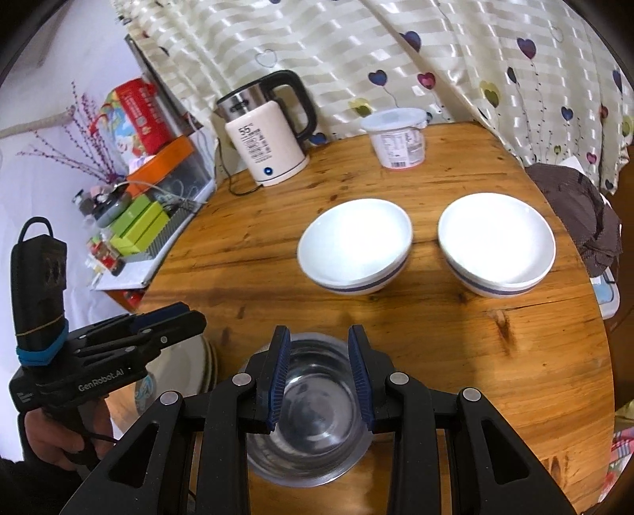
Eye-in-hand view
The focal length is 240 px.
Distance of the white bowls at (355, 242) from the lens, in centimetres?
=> 25.3 cm
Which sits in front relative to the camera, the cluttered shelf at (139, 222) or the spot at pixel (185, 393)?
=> the spot at pixel (185, 393)
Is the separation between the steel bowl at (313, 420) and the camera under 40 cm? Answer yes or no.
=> yes
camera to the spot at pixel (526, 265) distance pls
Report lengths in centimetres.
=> 16.7 cm
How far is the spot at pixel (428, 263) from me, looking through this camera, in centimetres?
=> 24.5 cm
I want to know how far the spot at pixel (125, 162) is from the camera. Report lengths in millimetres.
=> 609 mm
